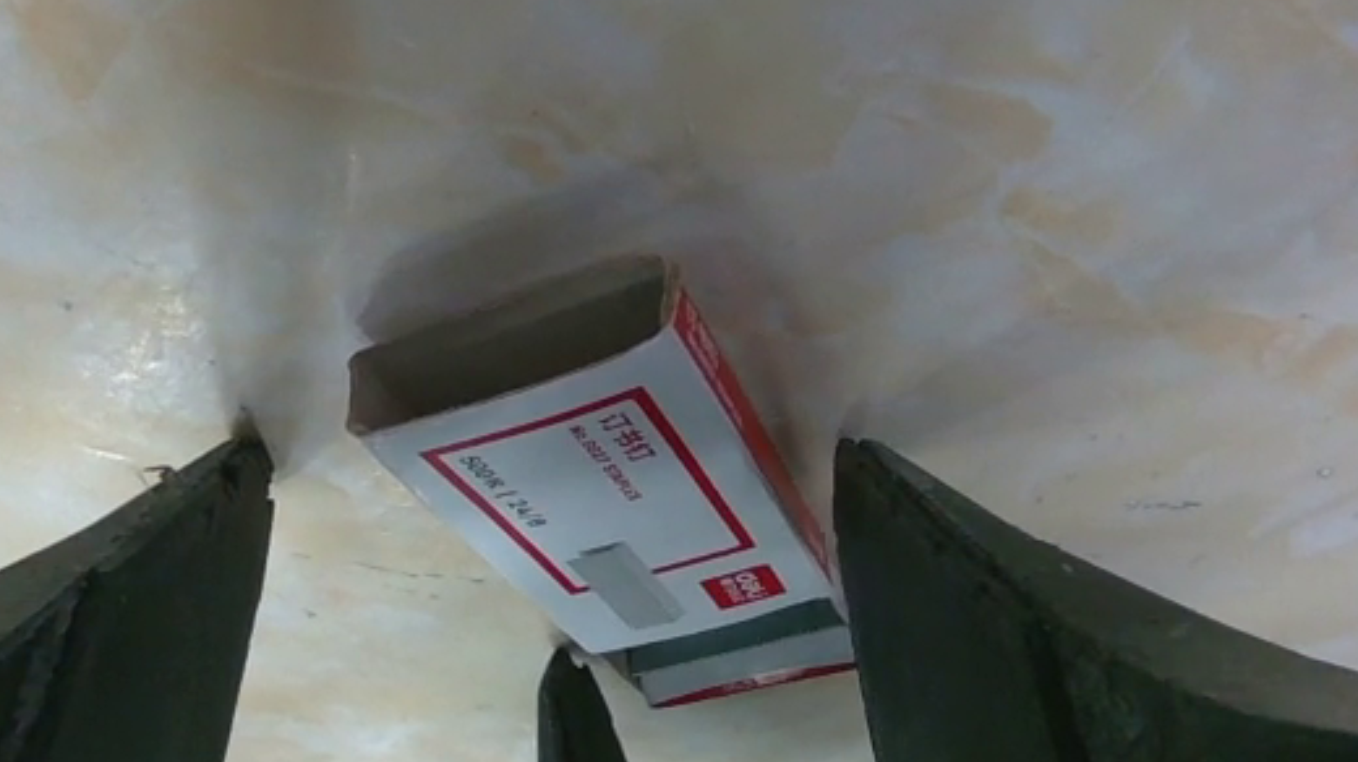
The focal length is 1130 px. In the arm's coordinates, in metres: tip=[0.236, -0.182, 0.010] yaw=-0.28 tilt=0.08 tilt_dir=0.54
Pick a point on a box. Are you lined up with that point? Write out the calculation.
Box: at (554, 411)
Where the gripper would land: (546, 459)
Error right in the image ≈ 0.001 m
Error up in the image ≈ 0.027 m
Image right, in the arm's axes = (cos(yaw), sin(yaw)) = (cos(-0.28), sin(-0.28)) = (0.961, -0.276)
Image up, in the arm's axes = (-sin(yaw), cos(yaw)) = (0.276, 0.961)
Move = error right · image right + error up · image up = 0.001 · (0.961, -0.276) + 0.027 · (0.276, 0.961) = (0.008, 0.026) m
Target = tip + move = (0.236, -0.182) + (0.008, 0.026) = (0.244, -0.156) m
Length of the move = √(0.008² + 0.026²) = 0.027 m
Lined up (within 0.02 m)? 0.027 ≥ 0.02, so no
